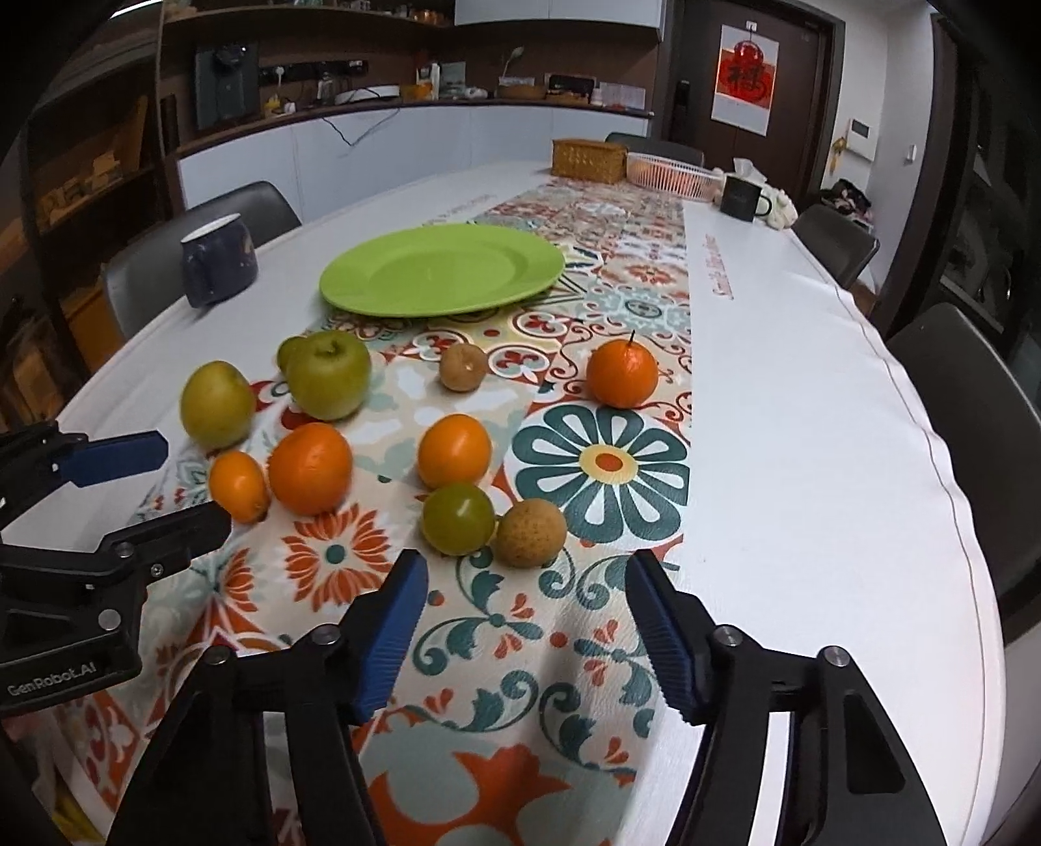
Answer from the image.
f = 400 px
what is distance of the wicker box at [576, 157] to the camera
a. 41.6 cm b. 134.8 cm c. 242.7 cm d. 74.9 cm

d. 74.9 cm

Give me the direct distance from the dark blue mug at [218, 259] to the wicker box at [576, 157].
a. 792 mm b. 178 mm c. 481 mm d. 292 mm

a. 792 mm

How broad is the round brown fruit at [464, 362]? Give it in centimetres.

2.7 cm

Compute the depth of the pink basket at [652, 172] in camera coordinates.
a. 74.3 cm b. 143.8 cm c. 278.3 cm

a. 74.3 cm

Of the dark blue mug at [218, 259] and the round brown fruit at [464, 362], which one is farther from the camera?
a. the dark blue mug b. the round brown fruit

a. the dark blue mug

